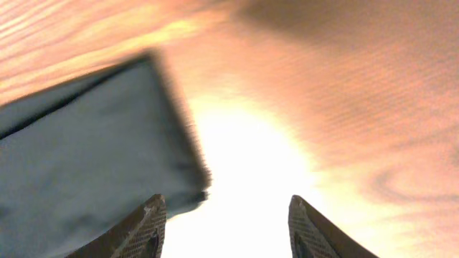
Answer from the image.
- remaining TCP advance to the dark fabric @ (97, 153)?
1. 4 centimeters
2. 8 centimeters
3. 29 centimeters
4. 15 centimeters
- 4
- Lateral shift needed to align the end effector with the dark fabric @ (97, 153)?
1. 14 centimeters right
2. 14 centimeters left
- 2
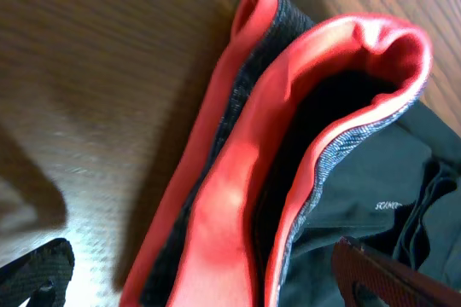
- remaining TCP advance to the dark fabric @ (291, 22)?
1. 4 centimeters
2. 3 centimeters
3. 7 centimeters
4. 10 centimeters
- 1
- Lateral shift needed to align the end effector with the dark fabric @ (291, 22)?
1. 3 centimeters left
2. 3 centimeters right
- 2
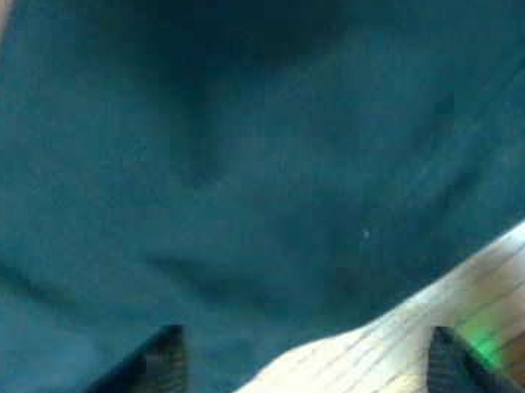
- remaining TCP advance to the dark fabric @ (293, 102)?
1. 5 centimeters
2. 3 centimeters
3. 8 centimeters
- 1
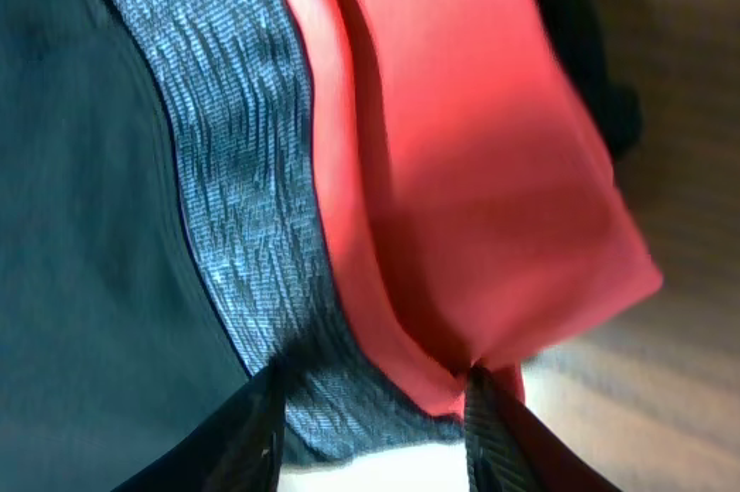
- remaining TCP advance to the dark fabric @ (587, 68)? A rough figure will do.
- 3 centimeters
